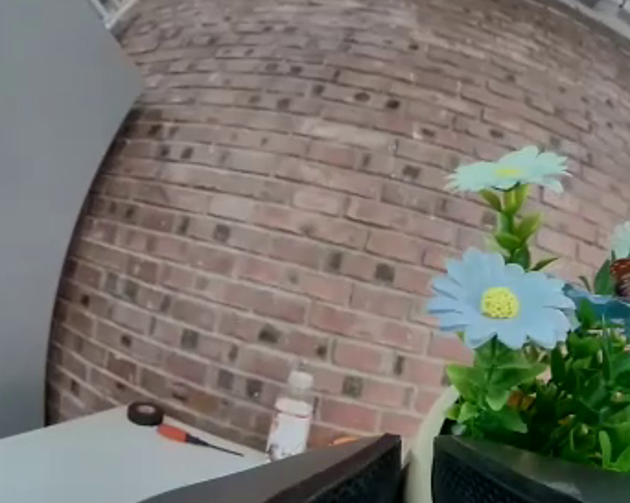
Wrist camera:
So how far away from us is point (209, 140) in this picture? 71.2 centimeters.
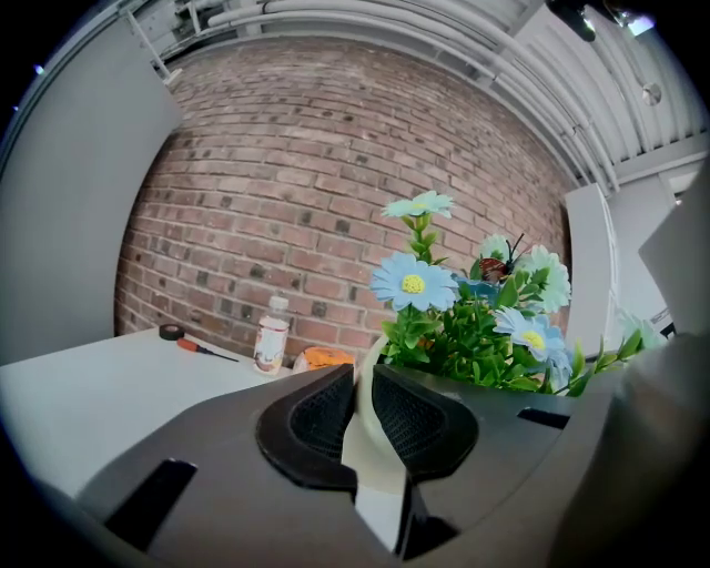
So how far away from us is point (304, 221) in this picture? 42.7 centimeters.
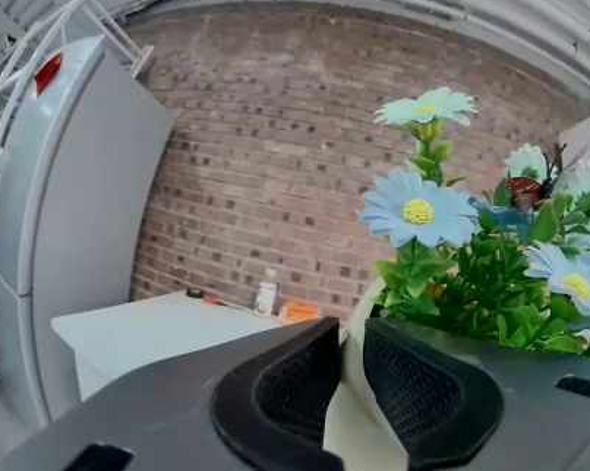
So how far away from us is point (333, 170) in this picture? 90.1 centimeters.
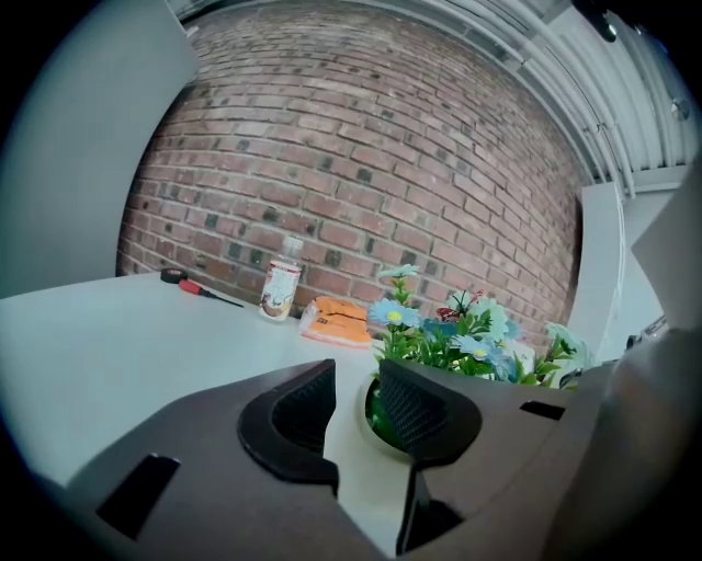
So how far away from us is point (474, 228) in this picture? 44.3 centimeters.
